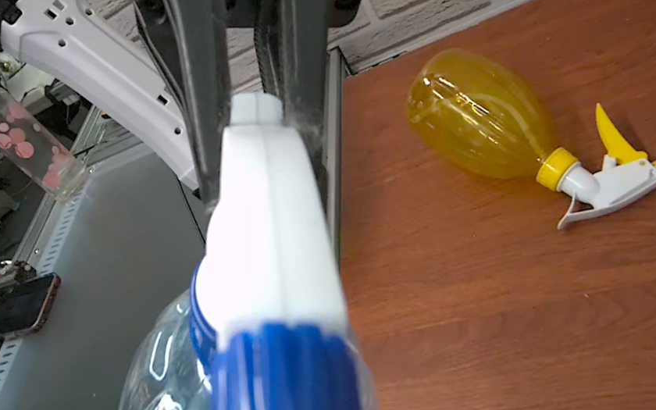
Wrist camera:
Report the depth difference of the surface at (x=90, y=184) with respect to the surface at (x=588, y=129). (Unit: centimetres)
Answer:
Around 38.2 centimeters, I think.
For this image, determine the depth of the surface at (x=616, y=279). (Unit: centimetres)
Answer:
Approximately 39.8 centimeters.
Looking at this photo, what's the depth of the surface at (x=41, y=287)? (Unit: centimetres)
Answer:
Looks like 72.4 centimeters.
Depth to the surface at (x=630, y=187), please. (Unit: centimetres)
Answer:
Its depth is about 41.3 centimeters.
